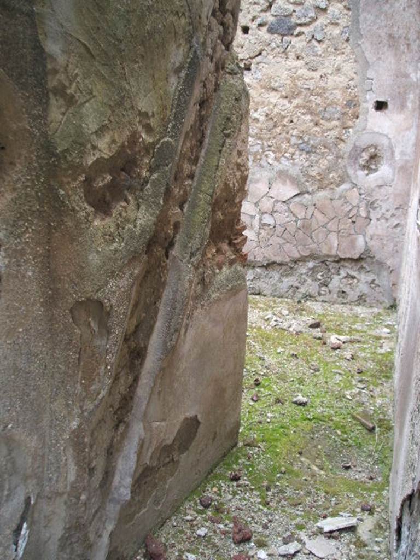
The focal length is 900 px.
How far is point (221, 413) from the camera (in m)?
3.391
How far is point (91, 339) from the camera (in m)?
2.420
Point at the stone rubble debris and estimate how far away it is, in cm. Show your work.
Position in the image: (336, 523)
Opposite edges: (316, 526), (356, 521)
Apparent span = sqrt((356 - 316)^2 + (526 - 521)^2) = 40 px
Real span ≈ 14.0 cm
Depth = focal length * real span / apparent span = 900 * 14.0 / 40 = 315.0 cm
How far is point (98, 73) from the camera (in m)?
2.259
